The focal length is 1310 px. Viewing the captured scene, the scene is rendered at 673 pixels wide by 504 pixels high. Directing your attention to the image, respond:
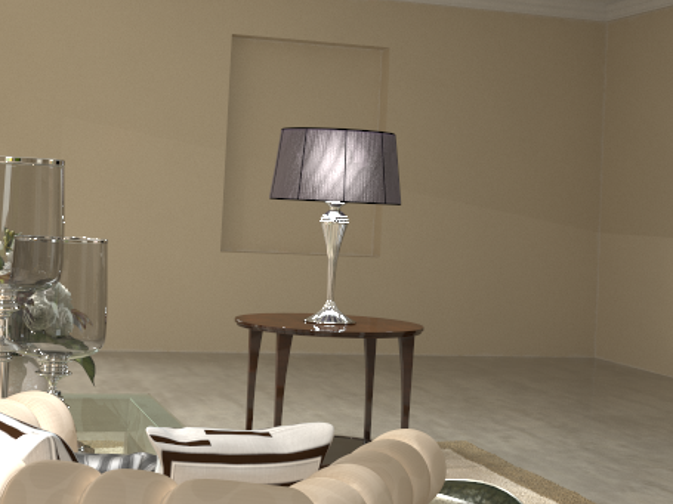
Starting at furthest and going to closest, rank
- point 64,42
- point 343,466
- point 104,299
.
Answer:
point 64,42, point 104,299, point 343,466

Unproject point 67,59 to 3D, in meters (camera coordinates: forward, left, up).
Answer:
(7.66, 1.59, 1.13)

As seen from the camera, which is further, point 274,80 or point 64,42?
point 274,80

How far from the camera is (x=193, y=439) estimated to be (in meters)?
1.88

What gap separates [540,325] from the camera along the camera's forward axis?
8666 millimetres

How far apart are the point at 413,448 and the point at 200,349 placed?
5934mm

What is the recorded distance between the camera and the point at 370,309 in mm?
8310

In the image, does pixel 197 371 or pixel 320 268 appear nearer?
pixel 197 371

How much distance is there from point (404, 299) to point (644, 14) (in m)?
2.38

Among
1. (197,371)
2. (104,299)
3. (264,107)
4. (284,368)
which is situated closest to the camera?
(104,299)

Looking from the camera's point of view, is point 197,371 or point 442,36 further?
point 442,36

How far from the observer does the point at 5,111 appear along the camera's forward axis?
24.8 ft

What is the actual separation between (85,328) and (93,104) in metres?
4.86

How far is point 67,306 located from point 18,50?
4889 mm

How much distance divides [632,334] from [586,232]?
78 centimetres

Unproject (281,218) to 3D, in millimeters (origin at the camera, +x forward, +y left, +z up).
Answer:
(8256, 344, 217)

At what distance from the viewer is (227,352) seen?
8.04 metres

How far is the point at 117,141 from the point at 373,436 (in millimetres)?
3134

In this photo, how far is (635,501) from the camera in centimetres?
440

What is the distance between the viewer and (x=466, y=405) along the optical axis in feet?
20.8

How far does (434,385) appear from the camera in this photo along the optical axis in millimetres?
7033

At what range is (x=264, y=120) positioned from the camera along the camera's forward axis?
26.9ft

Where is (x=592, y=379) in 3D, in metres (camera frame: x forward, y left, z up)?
(7.63, -1.47, -0.72)
